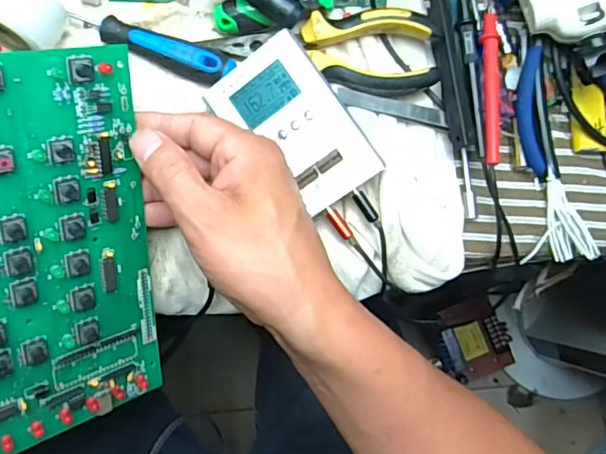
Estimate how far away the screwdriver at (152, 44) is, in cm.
35.8
